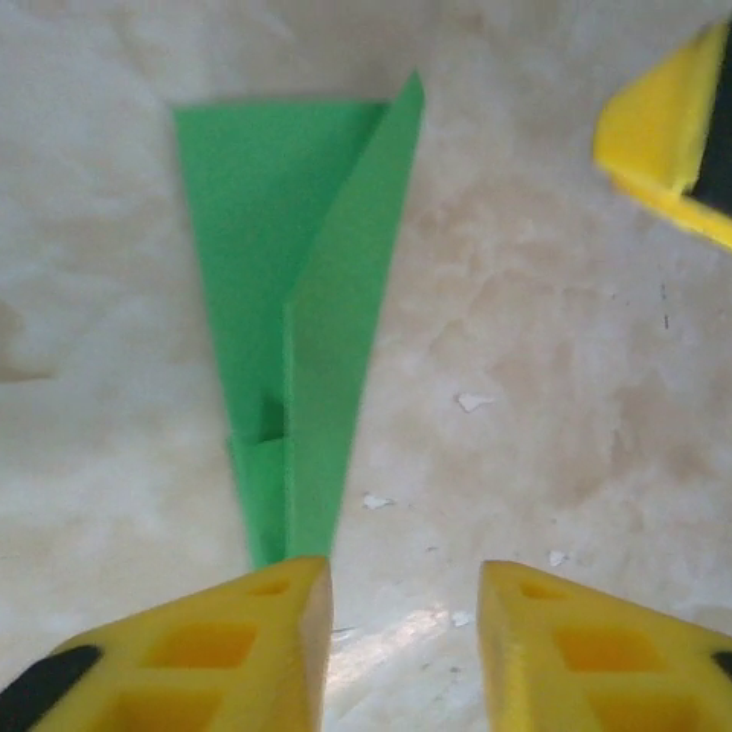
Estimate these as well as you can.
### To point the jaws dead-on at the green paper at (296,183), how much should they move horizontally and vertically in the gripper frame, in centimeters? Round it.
Left: 4 cm / up: 4 cm.

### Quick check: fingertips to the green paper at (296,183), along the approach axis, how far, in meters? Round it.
0.14 m.

